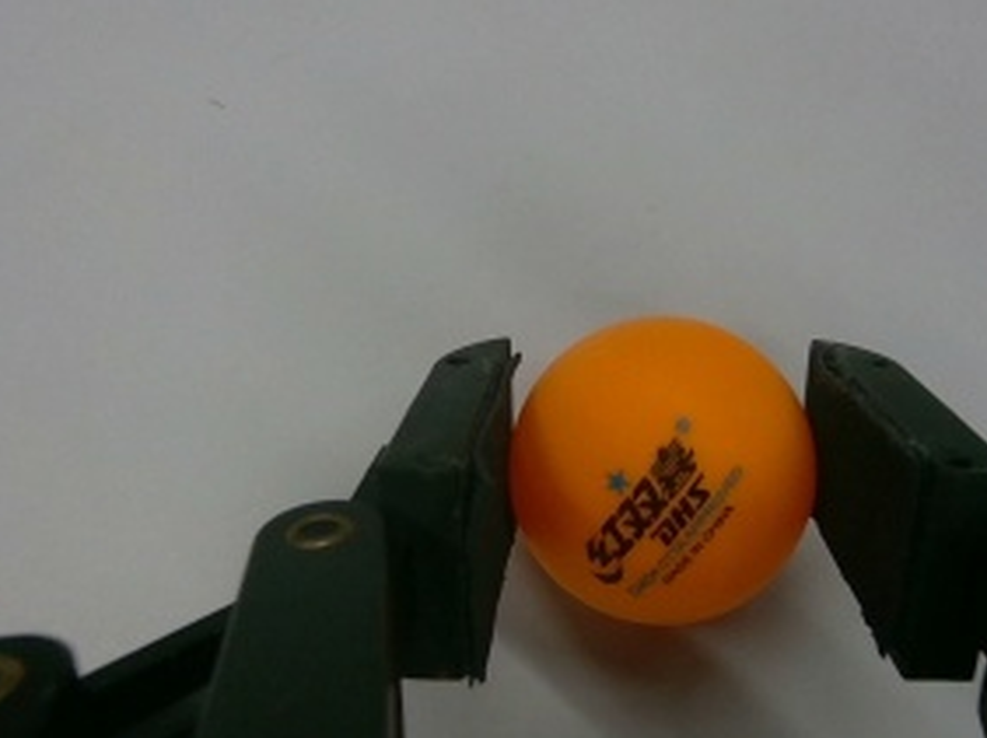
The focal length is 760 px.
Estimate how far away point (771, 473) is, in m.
0.075
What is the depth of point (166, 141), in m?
0.140
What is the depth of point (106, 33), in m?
0.149
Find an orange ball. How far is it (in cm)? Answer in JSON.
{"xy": [663, 445], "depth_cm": 7.0}
